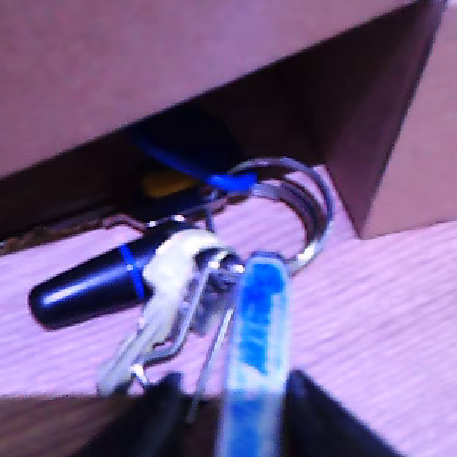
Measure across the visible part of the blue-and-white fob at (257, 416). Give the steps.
Real size: about 1.1 cm
Edges: (221, 413), (280, 418)
Size in the image = sqrt((280 - 221)^2 + (418 - 413)^2) = 59 px
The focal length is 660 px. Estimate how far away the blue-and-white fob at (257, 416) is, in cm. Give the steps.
Distance = focal length * real size / size in the image = 660 * 1.1 / 59 = 12.3 cm
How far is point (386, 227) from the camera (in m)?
0.16
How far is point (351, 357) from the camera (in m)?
0.15
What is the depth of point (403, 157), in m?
0.14
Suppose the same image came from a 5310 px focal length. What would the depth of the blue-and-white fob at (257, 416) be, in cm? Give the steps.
Distance = focal length * real size / size in the image = 5310 * 1.1 / 59 = 99.0 cm
